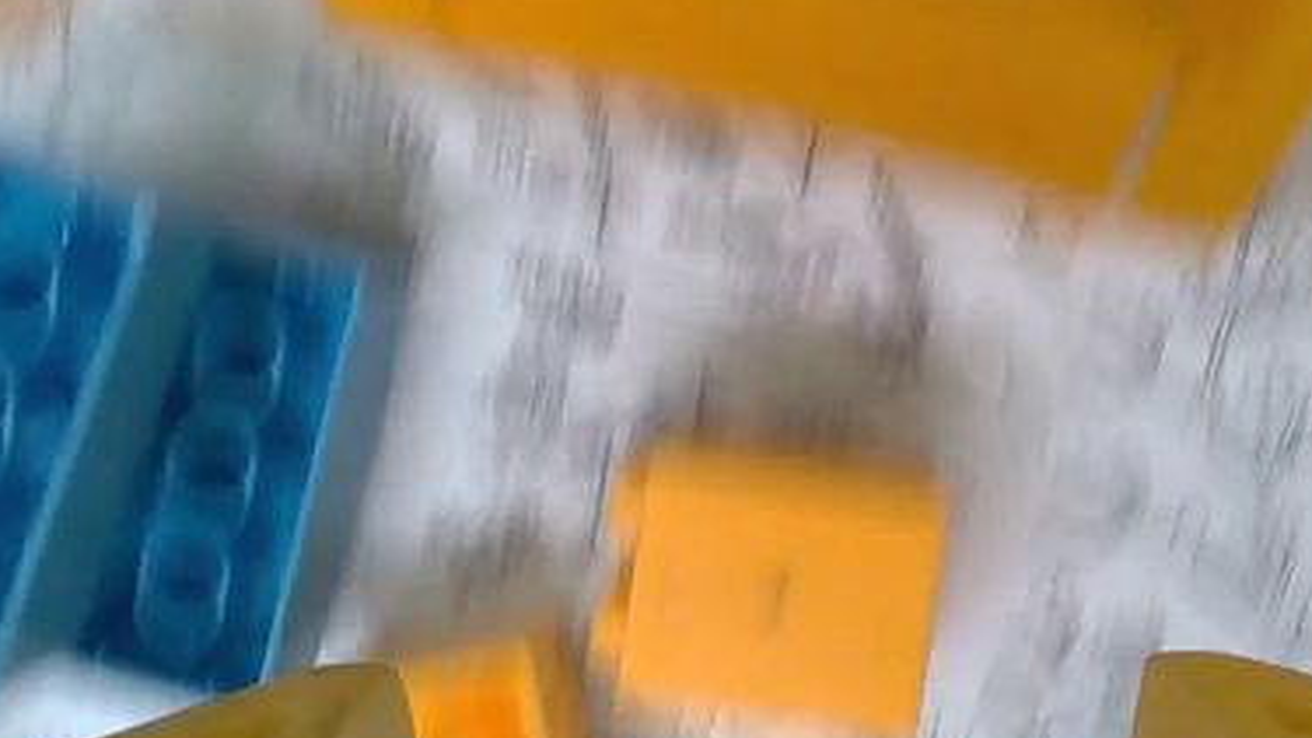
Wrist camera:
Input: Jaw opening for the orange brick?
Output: 4.0 centimeters
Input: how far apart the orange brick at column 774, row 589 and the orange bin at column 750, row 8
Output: 7.2 centimeters
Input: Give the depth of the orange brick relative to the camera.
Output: 17.1 centimeters
